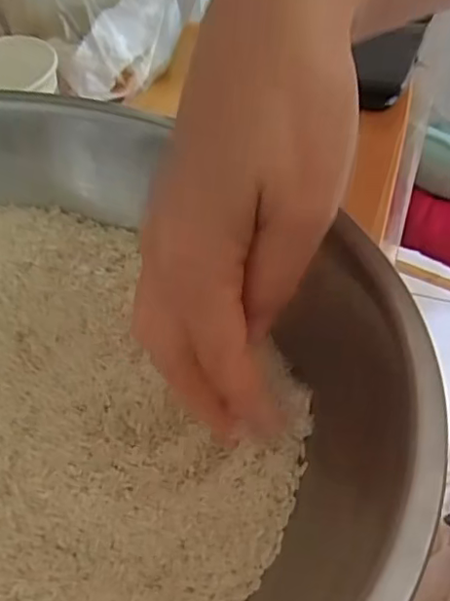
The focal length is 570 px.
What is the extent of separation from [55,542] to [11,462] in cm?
3.7

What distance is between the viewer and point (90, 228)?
11.55 inches

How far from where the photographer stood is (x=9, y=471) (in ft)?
0.723

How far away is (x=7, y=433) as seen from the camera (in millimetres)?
229

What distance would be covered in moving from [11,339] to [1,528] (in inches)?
3.20

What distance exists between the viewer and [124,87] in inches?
18.08

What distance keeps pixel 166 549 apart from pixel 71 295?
0.123m

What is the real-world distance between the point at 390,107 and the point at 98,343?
0.302m

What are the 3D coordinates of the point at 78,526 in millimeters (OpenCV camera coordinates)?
(-59, 91, 216)

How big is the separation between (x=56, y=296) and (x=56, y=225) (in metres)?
0.041

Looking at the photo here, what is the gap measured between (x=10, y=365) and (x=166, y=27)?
1.055 ft

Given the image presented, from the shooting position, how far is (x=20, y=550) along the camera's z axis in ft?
0.677

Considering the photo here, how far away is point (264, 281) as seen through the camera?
0.630ft

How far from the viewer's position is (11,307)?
0.826 feet

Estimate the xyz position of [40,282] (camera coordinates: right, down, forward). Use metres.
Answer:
(-0.084, -0.006, 0.260)

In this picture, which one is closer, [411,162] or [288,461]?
[288,461]

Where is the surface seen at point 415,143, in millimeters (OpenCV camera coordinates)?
(132, -105, 435)

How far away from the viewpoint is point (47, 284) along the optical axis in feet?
0.856

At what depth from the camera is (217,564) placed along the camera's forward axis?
0.659ft

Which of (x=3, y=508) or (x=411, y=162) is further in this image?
(x=411, y=162)
